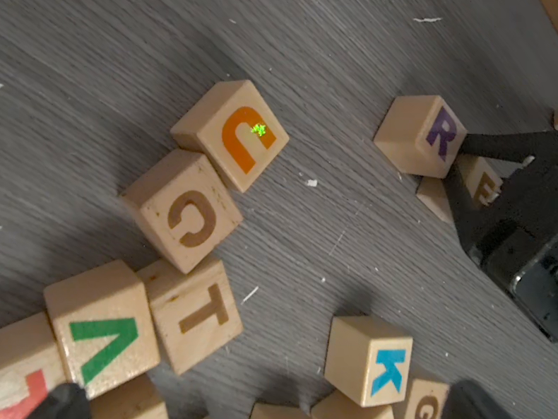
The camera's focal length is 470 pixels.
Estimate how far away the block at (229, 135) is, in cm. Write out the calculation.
Physical size ~ 2.9 cm
Endpoints: (209, 158), (263, 99)
Size in pixels = sqrt((263 - 209)**2 + (158 - 99)**2) = 80 px
Distance = focal length * physical size / size in pixels = 470 * 2.9 / 80 = 17.0 cm
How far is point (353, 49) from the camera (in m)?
0.243
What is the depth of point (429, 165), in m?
0.237
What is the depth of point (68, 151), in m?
0.172
